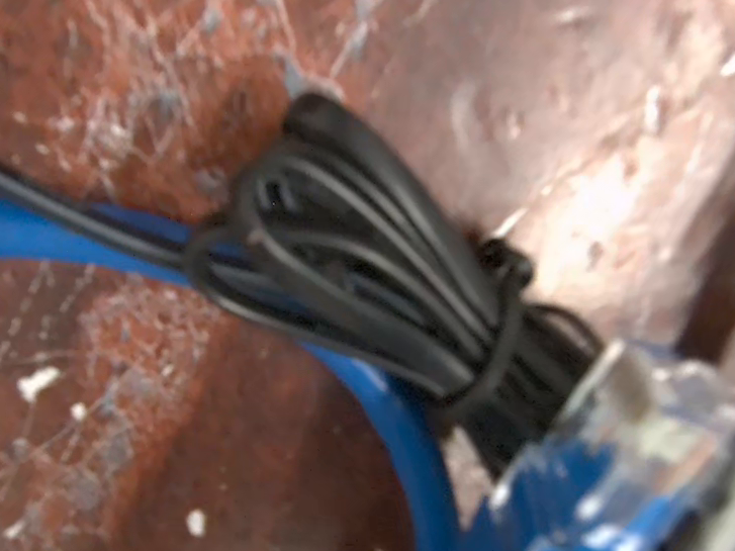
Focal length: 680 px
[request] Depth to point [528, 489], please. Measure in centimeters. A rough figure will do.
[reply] 7 centimeters.
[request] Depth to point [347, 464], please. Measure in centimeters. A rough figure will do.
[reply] 8 centimeters.
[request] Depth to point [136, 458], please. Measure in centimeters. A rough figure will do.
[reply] 8 centimeters.
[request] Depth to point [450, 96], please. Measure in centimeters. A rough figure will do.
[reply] 7 centimeters.
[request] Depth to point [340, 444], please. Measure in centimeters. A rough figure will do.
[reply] 8 centimeters.
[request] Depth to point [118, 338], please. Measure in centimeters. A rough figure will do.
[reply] 8 centimeters.
